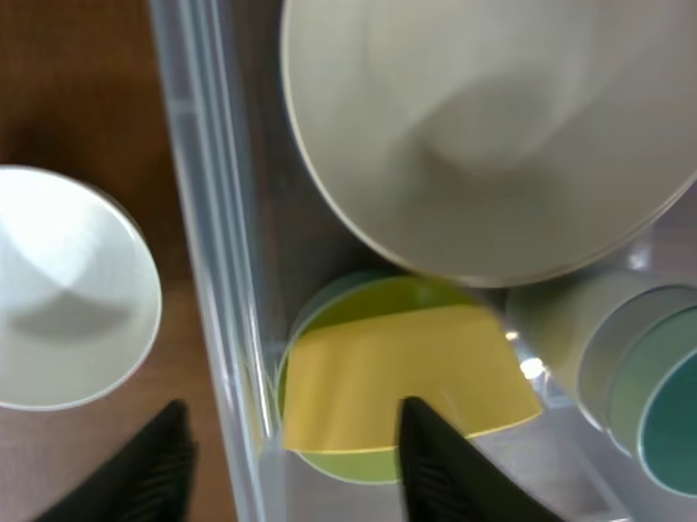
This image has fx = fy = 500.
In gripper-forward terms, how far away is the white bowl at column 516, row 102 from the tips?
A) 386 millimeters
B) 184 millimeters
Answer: B)
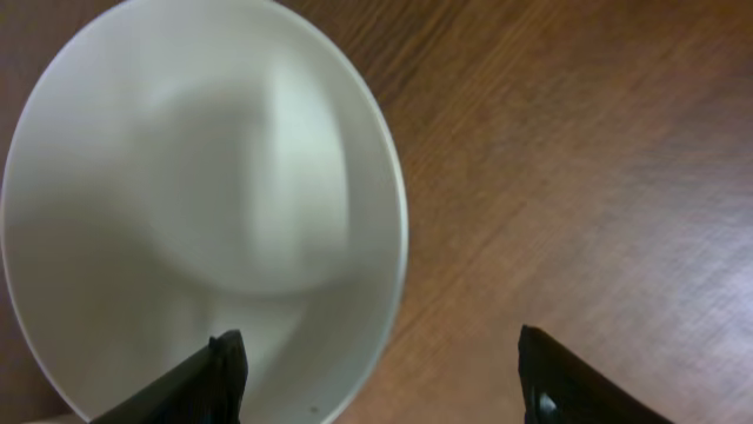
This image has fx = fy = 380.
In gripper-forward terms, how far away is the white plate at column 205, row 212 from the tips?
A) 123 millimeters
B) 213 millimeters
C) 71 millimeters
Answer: A)
